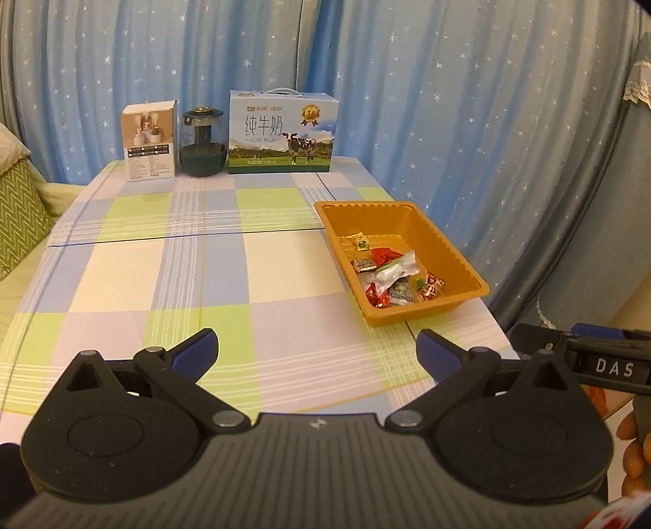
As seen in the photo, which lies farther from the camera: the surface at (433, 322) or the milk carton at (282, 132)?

The milk carton at (282, 132) is further.

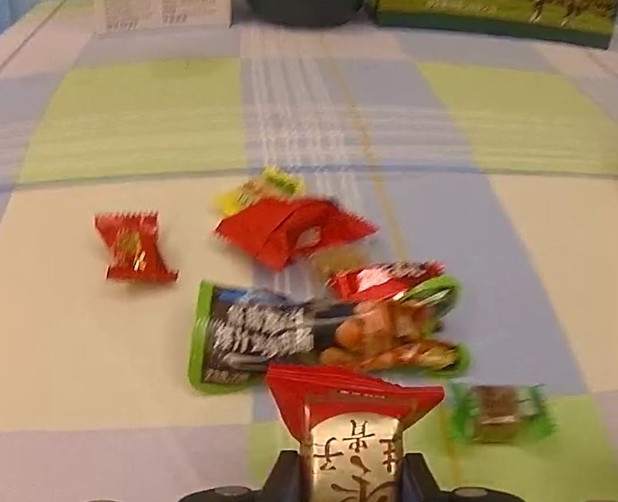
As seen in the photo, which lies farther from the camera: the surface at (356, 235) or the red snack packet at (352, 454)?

The surface at (356, 235) is further.

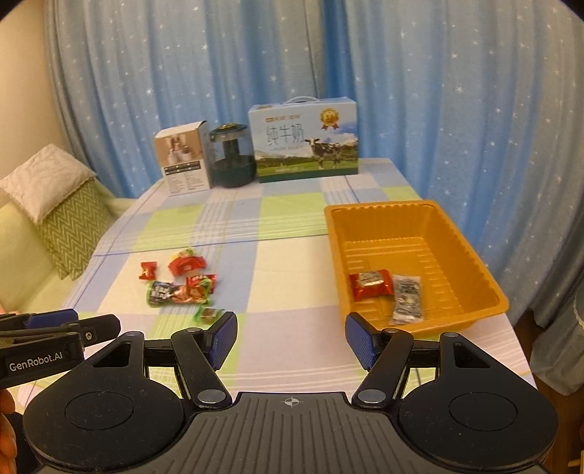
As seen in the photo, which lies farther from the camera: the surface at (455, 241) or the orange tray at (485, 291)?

The surface at (455, 241) is further.

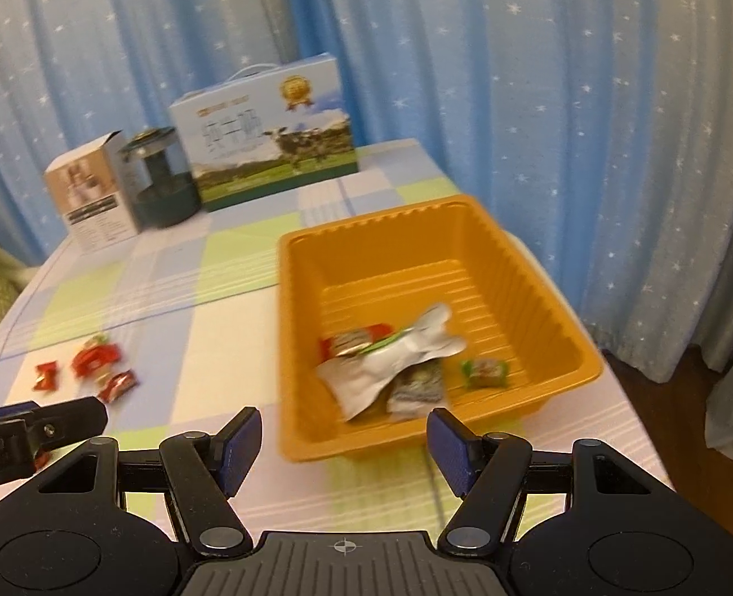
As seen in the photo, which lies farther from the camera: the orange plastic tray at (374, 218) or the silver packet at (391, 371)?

The orange plastic tray is further.

